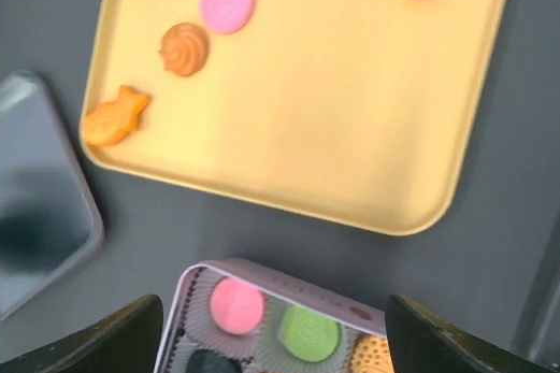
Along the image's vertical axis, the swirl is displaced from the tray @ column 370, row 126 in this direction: up.
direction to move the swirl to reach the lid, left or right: left
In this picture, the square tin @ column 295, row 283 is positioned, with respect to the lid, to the right.
